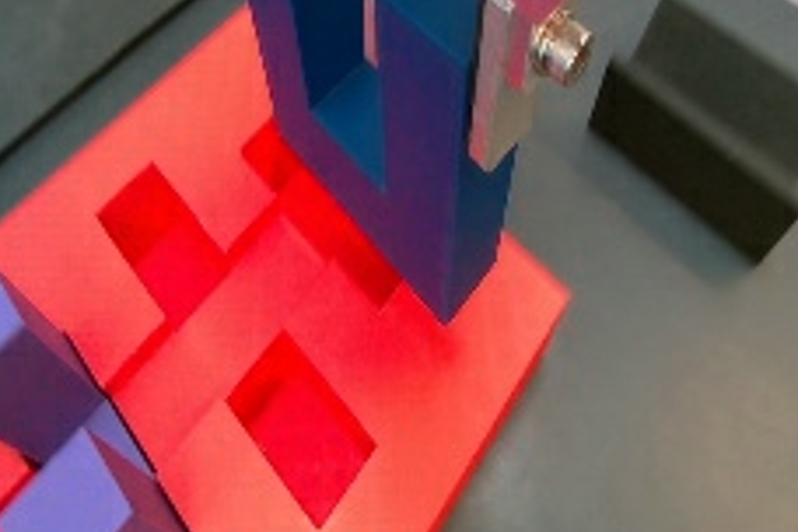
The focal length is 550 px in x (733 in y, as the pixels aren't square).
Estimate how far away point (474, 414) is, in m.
0.23
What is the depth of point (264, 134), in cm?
30.3
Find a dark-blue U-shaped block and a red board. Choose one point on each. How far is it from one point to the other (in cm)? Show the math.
Dark-blue U-shaped block: pixel (386, 141), depth ≈ 16.7 cm
Red board: pixel (313, 428), depth ≈ 27.4 cm
Gap across the image ≈ 10.8 cm
Depth gap = 27.4 − 16.7 = 10.7 cm
Total distance = √(gap across the image² + depth gap²) = √(10.8² + 10.7²) = 15.2 cm
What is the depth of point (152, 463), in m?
0.24
